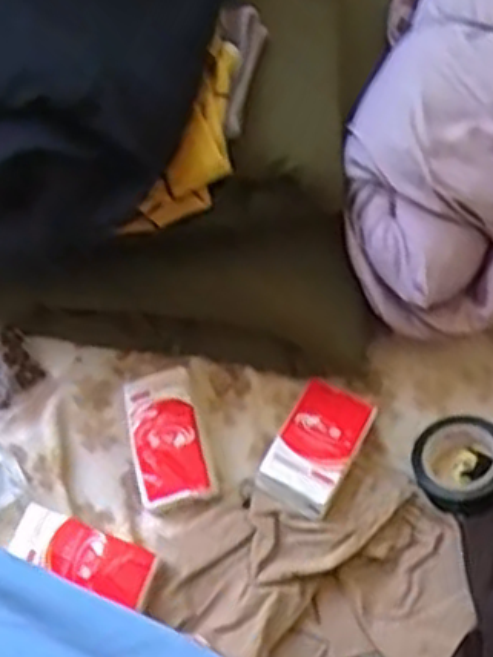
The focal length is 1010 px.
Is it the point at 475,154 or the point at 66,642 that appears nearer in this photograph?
the point at 66,642

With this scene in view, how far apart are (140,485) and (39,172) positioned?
0.252m

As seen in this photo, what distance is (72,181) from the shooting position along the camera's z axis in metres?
0.616

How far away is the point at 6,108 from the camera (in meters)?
0.597

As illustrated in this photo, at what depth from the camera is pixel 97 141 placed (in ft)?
1.956

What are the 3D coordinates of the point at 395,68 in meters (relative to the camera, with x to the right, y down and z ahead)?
(0.103, -0.181, 0.713)

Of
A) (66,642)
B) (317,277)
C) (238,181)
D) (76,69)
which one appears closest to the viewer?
(66,642)

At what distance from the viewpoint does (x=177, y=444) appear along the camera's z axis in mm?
728

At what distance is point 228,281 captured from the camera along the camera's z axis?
28.78 inches

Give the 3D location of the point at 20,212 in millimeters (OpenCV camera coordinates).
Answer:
(-144, -74, 633)

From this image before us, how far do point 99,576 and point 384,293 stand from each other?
0.277 meters

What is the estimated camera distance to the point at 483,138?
2.226ft

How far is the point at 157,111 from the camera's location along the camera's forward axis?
0.621m

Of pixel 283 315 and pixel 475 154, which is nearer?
pixel 475 154

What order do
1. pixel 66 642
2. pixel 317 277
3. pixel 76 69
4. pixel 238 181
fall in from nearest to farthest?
pixel 66 642, pixel 76 69, pixel 238 181, pixel 317 277

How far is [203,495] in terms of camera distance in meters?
0.716

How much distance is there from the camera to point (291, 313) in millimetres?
753

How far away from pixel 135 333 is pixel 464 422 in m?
0.253

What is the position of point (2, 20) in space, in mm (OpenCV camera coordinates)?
(-153, -194, 623)

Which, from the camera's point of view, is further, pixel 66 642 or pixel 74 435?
pixel 74 435

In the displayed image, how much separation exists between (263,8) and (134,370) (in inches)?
11.23

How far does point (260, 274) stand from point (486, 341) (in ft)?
0.629
